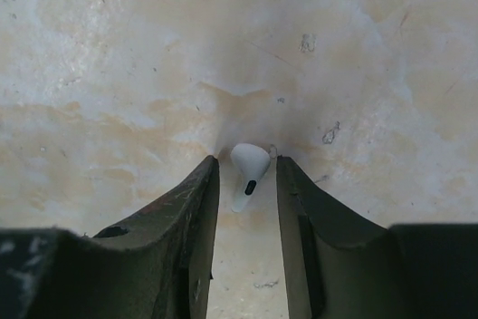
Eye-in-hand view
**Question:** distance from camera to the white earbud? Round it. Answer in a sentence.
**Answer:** It's 15cm away.

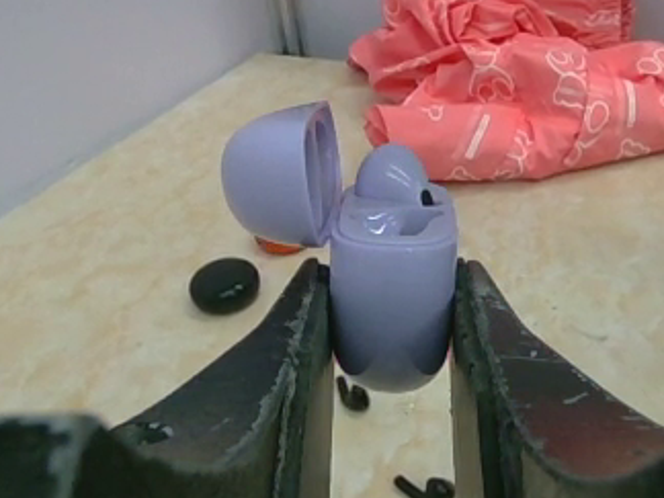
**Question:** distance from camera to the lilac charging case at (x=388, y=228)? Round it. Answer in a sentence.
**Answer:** It's 13cm away.

